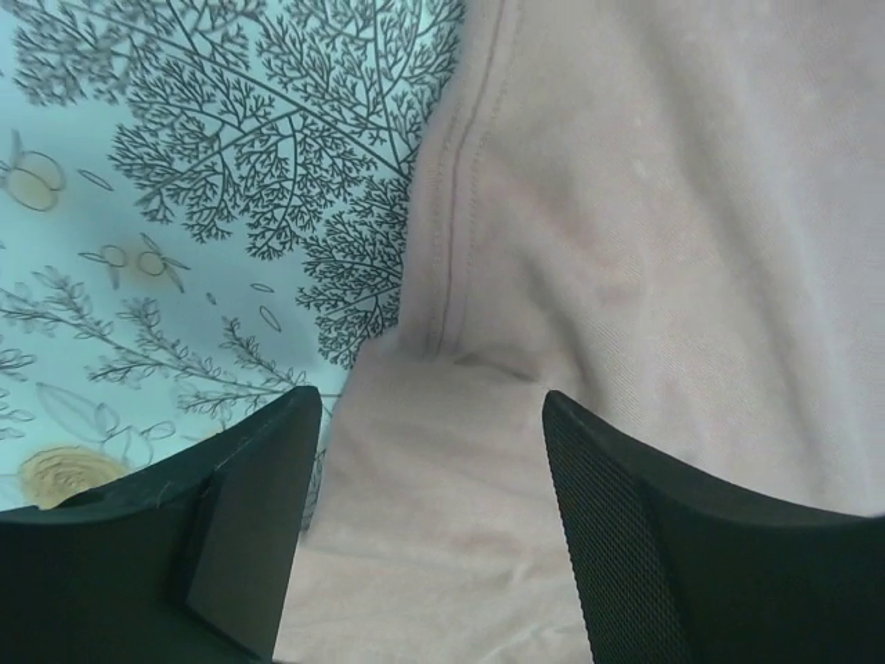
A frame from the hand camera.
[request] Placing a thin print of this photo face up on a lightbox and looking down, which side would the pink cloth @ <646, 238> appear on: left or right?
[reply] Right
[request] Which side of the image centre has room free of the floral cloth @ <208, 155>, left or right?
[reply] Right
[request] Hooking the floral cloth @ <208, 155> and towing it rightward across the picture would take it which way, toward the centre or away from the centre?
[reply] Toward the centre
